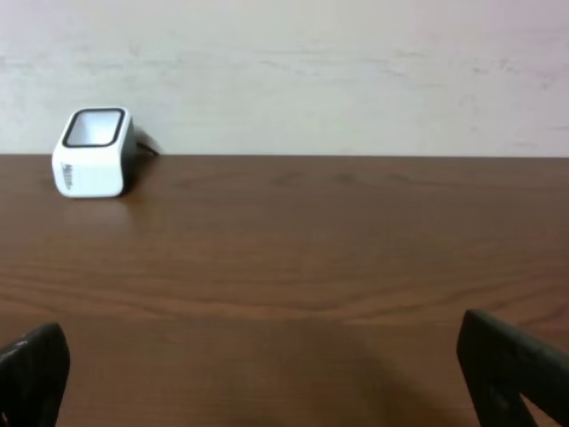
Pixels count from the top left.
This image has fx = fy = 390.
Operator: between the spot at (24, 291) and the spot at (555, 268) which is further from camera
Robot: The spot at (555, 268).
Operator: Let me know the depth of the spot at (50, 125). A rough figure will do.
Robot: 584 mm.
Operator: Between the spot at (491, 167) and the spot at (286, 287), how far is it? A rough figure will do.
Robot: 402 mm.
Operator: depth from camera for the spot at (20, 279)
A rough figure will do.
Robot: 350 mm.
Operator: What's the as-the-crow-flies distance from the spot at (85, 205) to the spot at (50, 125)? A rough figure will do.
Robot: 213 mm.
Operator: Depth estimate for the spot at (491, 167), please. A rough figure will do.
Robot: 586 mm.
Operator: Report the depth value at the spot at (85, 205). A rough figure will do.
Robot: 470 mm.
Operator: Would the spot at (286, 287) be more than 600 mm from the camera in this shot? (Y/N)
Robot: N.
